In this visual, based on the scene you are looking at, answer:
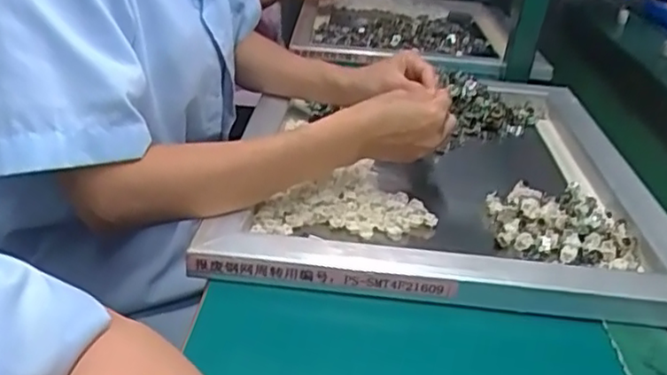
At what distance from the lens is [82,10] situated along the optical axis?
0.505 m

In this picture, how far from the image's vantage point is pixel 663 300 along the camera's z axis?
0.504m

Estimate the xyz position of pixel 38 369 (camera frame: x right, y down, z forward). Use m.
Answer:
(-0.122, 0.075, 0.265)

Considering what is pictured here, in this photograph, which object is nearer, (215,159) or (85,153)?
(85,153)

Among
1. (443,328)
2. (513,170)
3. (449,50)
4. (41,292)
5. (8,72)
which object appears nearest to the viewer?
(41,292)

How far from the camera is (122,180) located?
51.7 cm

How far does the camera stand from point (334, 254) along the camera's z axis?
51.8cm

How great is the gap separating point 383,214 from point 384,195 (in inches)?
1.24

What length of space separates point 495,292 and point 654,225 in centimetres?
19.0

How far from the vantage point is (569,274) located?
1.711ft

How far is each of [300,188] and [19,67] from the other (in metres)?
0.262

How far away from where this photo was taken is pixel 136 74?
0.532 meters

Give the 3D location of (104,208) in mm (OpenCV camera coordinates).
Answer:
(-183, 17, 517)

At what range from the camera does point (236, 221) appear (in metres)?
0.557

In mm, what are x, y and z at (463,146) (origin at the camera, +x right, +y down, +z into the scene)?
(161, -50, 824)

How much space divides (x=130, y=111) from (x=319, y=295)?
0.208m

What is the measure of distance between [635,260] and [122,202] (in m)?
0.434

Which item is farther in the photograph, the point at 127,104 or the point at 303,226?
the point at 303,226

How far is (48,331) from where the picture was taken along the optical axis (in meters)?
0.275

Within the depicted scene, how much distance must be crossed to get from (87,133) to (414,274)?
0.273 metres

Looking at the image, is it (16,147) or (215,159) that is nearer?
(16,147)

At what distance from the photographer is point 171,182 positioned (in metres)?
0.535

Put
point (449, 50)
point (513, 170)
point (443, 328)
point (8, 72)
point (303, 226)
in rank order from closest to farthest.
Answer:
point (8, 72)
point (443, 328)
point (303, 226)
point (513, 170)
point (449, 50)
